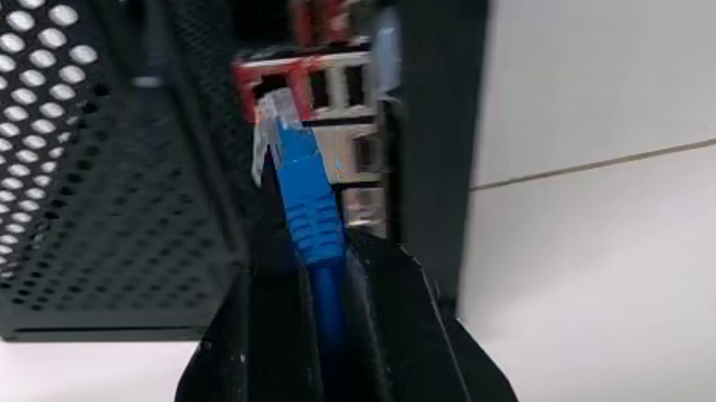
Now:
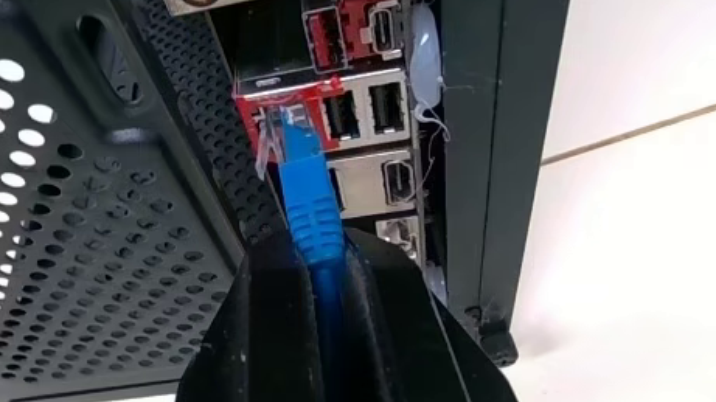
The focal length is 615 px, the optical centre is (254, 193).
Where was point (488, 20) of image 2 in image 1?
[434, 20]
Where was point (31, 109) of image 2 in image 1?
[77, 49]
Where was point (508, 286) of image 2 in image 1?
[457, 269]
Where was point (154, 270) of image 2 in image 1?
[153, 209]
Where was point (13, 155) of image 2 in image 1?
[55, 88]
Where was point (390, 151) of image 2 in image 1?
[359, 124]
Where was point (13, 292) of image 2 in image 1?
[34, 217]
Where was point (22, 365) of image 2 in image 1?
[31, 292]
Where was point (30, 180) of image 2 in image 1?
[64, 112]
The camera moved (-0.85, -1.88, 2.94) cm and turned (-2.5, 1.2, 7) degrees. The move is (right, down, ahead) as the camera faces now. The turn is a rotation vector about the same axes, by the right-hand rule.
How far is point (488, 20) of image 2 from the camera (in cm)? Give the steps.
In image 1: (434, 20)
Lens distortion: small
Corrected for the turn = (434, 20) rotated by (2.5, -1.2, -7) degrees = (398, -28)
Parallax in x = 398 - 488 = -90 px
Pixels from centre = 398 - 254 = 144 px
Depth = (focal length · move right - pixels from centre · move ahead) / parallax = (615 · (-0.85) - 144 · 2.94) / (-90) = (-522.75 - 423.36) / (-90) = -946.11 / (-90) = 10.5 cm
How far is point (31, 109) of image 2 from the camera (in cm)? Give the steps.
In image 1: (77, 49)
Lens distortion: small
Corrected for the turn = (77, 49) rotated by (2.5, -1.2, -7) degrees = (43, 43)
Parallax in y = 43 - 109 = -66 px
Pixels from centre = 43 - 193 = -150 px
Depth = (focal length · move down - pixels from centre · move ahead) / parallax = (615 · (-1.88) - (-150) · 2.94) / (-66) = (-1156.2 - (-441)) / (-66) = -715.2 / (-66) = 10.8 cm
